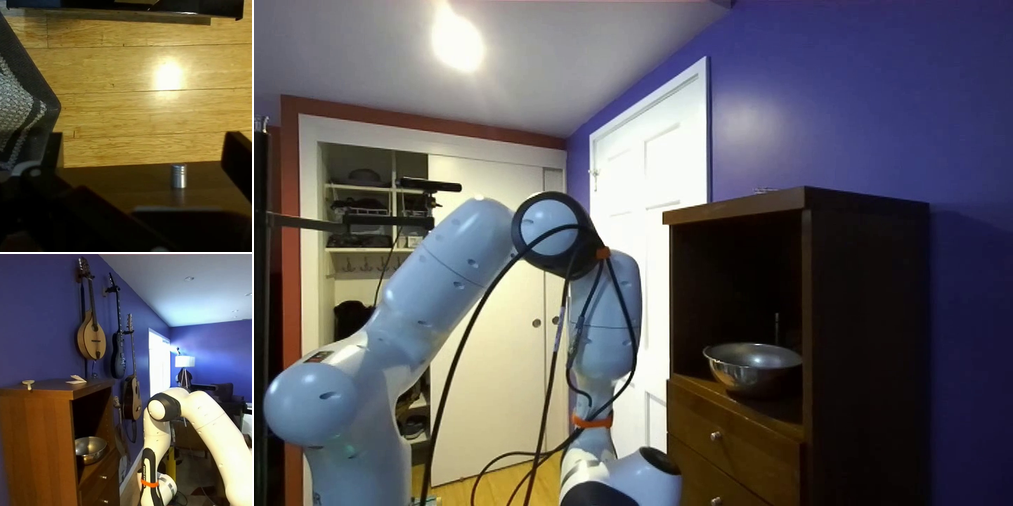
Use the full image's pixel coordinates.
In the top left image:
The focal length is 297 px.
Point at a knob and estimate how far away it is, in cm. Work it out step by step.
Pixel: (179, 176)
Opposite edges: (178, 163), (178, 189)
Apparent size = 189 − 163 = 26 px
Physical size ≈ 1.8 cm
Depth = focal length × physical size ÷ apparent size = 297 × 1.8 ÷ 26 = 20.6 cm
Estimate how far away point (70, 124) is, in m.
0.893
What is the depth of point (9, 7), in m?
0.774
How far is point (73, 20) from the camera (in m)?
0.865
